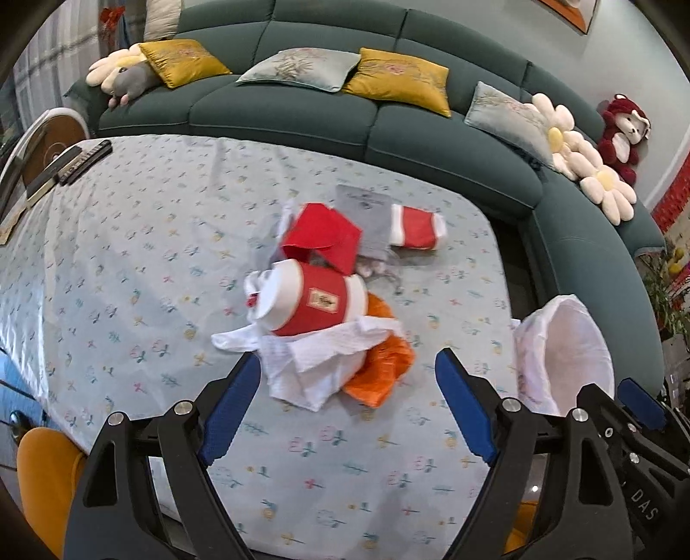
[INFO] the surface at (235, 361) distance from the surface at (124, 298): 17.3 cm
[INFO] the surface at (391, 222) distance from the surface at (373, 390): 20.2 cm
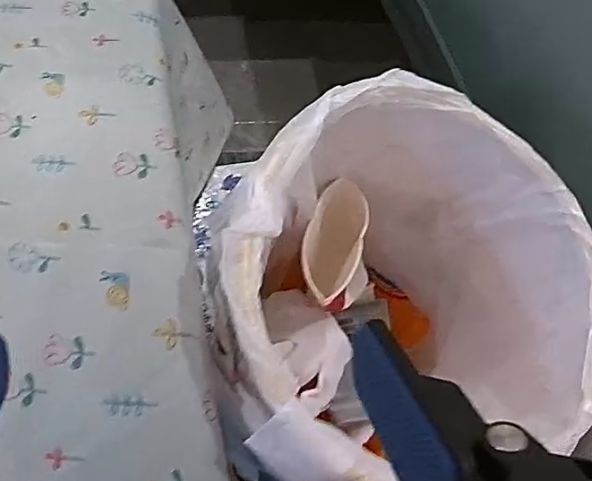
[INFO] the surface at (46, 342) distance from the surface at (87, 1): 24.0 cm
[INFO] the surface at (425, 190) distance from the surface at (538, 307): 12.3 cm
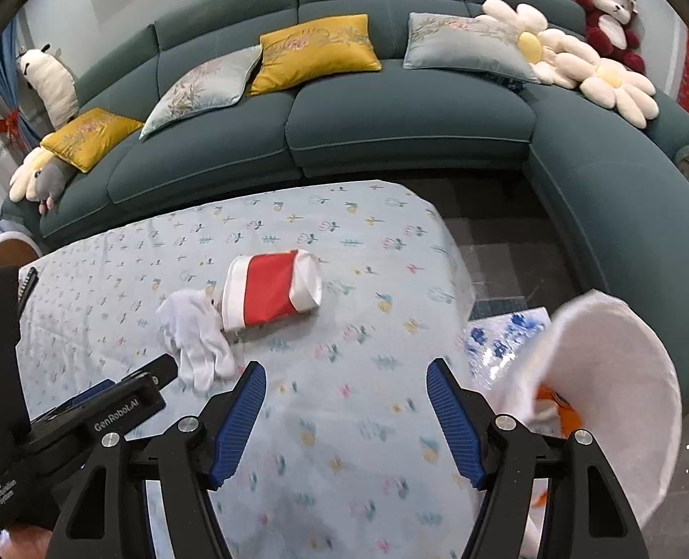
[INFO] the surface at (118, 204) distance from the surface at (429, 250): 105.4 cm
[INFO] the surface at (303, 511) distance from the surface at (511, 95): 100.9 cm
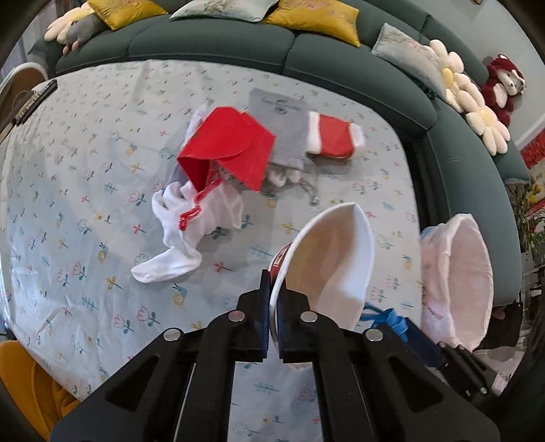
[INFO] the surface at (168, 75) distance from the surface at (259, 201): 32.2 cm
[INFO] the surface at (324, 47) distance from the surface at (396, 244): 78.5 cm
